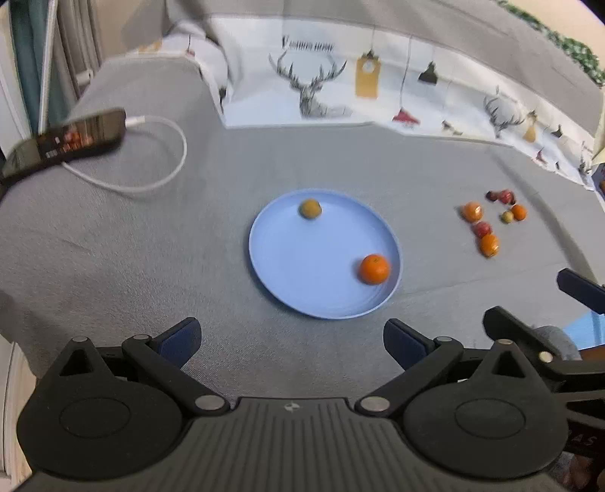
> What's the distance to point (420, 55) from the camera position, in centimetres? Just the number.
52
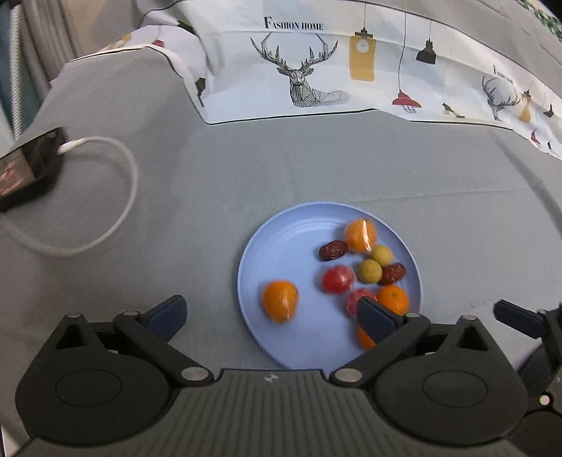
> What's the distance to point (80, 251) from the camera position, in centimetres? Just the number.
14
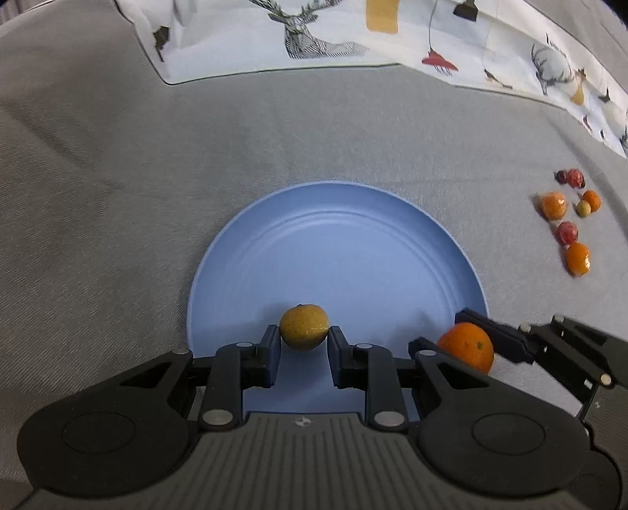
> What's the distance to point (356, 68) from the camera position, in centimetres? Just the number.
33
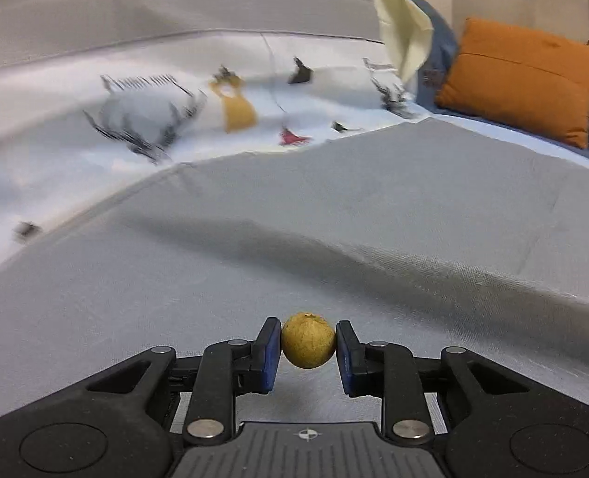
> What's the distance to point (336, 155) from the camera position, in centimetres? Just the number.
51
